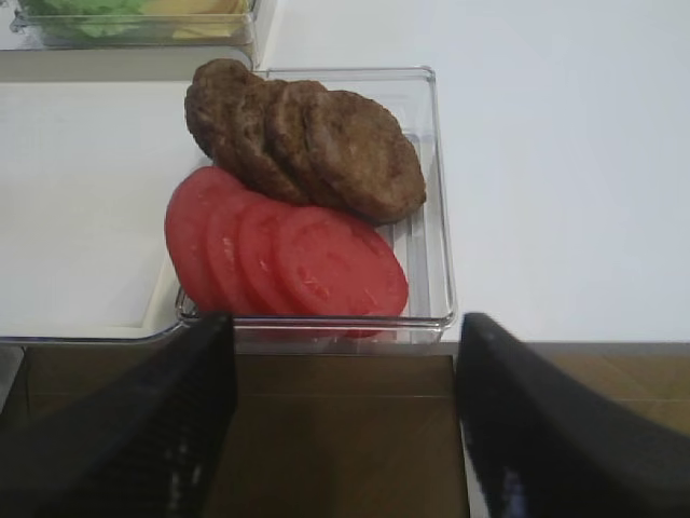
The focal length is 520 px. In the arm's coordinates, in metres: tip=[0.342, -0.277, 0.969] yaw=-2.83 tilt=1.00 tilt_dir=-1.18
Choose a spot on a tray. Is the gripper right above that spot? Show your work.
Tray: pixel (99, 148)
Where the gripper would land: (382, 489)
Gap right in the picture ≈ -0.198 m
Gap up in the picture ≈ 0.231 m
Picture right, in the arm's axes = (cos(yaw), sin(yaw)) = (cos(-2.83), sin(-2.83)) = (-0.952, -0.307)
Picture up, in the arm's axes = (-sin(yaw), cos(yaw)) = (0.307, -0.952)
Move = gap right × picture right + gap up × picture up = -0.198 × (-0.952, -0.307) + 0.231 × (0.307, -0.952) = (0.259, -0.159) m
Target = tip + move = (0.342, -0.277) + (0.259, -0.159) = (0.601, -0.436) m
Length of the move = √(0.259² + (-0.159)²) = 0.304 m
Lined up (within 0.02 m)? 0.304 ≥ 0.02, so no
